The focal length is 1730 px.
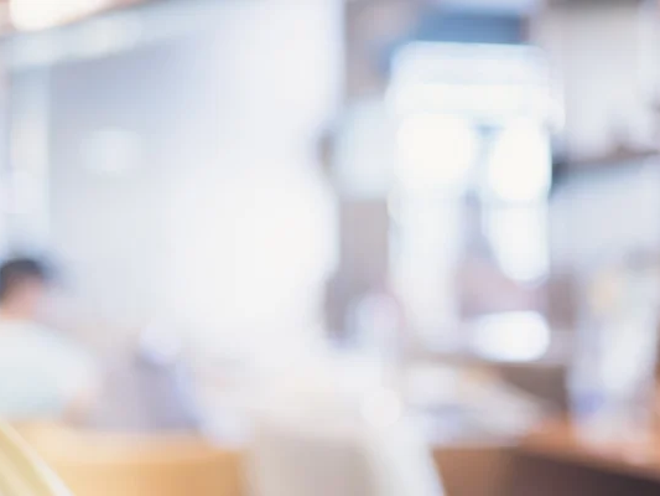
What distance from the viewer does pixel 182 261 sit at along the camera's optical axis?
10.3 m

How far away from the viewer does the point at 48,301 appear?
7.31 meters

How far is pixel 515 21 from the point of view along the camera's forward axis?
29.3 ft

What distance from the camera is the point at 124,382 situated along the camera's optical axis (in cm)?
512

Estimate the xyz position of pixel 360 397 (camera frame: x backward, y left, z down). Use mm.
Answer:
(-3837, -69, 331)

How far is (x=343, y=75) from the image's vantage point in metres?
9.84

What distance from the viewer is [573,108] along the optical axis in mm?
5186

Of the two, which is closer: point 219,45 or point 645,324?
point 645,324

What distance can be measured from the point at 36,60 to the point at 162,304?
5.35 ft

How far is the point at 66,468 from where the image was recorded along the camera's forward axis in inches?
174

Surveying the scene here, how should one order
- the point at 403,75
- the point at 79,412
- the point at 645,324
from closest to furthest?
the point at 645,324, the point at 79,412, the point at 403,75

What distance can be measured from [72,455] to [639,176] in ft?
5.74

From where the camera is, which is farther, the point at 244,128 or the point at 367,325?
the point at 244,128

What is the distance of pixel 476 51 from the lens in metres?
9.01

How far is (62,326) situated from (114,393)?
462 cm

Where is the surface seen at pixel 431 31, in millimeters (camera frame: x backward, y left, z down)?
(-9047, -531, -1129)

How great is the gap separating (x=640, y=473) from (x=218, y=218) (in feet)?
23.6

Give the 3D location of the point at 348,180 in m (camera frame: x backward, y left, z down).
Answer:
(-9.83, -0.11, -0.38)

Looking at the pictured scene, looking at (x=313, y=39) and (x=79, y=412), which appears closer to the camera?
(x=79, y=412)

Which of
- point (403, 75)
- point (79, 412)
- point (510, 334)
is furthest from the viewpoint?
point (403, 75)

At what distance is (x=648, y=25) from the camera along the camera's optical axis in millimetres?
5030

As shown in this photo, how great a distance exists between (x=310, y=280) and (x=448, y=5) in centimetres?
238

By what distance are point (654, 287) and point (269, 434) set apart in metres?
1.16
